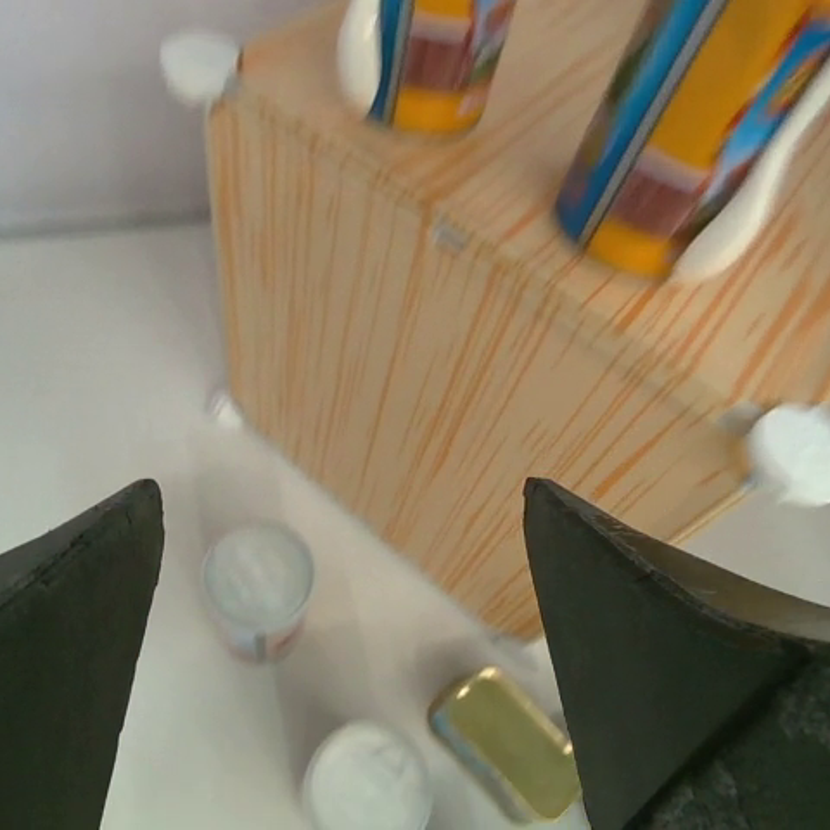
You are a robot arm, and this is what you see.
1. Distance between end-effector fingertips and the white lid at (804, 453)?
6.9 inches
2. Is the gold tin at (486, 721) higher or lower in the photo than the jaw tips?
lower
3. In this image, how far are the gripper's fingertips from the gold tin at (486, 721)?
13.7 inches
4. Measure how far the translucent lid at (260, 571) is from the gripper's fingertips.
10.2 inches
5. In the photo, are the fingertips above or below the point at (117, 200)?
below
